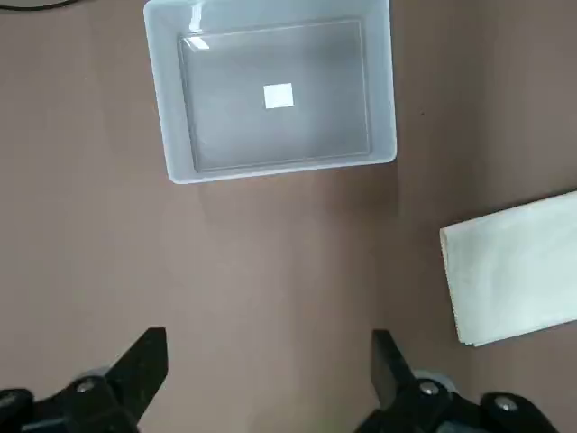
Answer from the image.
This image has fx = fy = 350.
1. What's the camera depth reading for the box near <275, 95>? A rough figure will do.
23 in.
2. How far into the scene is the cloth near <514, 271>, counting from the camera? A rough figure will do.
24 in.
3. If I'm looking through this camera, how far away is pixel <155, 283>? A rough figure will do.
24 in.
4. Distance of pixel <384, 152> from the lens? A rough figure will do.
20 in.
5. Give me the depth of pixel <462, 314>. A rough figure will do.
24 in.
